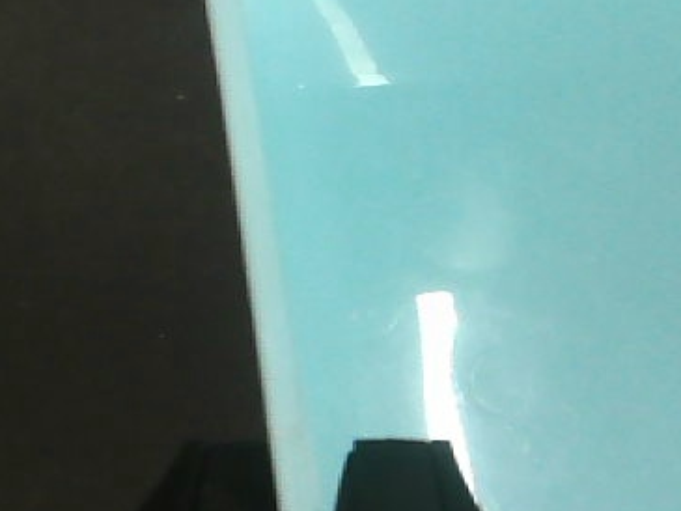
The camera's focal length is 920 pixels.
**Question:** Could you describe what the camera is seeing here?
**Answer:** A smooth, glossy light blue surface with a paler edge fills the right side of the view, next to a dark area on the left. White reflections show on the blue surface, and dark shapes that are probably gripper fingers poke in at the bottom.

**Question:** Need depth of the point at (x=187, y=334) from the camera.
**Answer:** 49.8 cm.

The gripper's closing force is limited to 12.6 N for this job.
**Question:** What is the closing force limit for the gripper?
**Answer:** The closing force limit is 12.6 N.

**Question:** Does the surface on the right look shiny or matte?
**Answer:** It looks shiny, with bright white streaks of reflected light on it.

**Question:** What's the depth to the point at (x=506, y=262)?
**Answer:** 21.4 cm.

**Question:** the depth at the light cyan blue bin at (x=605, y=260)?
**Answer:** 21.8 cm.

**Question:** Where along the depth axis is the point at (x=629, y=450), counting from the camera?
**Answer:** 20.7 cm.

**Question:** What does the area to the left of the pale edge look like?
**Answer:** It is a very dark, nearly black surface with a few tiny light specks.

